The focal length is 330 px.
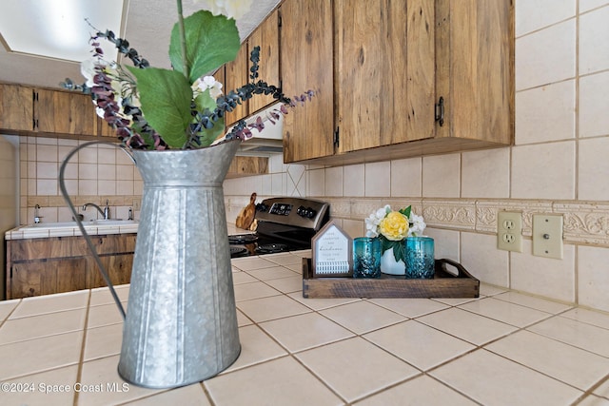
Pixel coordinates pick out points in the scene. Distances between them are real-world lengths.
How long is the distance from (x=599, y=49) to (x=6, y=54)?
9.76 ft

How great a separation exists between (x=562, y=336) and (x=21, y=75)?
3437 millimetres

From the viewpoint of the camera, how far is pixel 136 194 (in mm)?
3617

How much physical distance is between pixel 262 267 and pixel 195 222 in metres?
0.75

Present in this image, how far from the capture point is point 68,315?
0.73 metres

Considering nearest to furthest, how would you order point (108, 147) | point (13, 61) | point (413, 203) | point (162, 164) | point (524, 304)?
point (162, 164) < point (524, 304) < point (413, 203) < point (13, 61) < point (108, 147)

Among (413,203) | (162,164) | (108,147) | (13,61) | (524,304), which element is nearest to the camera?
(162,164)

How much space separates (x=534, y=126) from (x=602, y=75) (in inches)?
6.5

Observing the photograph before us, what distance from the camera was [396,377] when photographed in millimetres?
486

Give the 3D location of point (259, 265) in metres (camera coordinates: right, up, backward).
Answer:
(-0.17, -0.23, -1.21)

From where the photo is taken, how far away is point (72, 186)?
10.8ft

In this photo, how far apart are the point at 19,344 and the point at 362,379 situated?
61cm

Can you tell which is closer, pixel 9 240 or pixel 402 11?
pixel 402 11

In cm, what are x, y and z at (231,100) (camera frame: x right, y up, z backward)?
(-10, 14, -45)

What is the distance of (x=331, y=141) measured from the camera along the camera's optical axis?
118 centimetres

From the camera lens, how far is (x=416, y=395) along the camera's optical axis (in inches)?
17.6

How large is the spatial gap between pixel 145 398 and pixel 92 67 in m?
0.44

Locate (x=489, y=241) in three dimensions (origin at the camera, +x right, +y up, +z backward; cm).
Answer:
(55, -12, -96)

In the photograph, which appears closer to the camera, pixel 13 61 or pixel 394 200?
pixel 394 200

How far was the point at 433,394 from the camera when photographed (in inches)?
17.6

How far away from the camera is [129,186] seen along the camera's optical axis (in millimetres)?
3590

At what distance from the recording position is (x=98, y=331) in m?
0.64
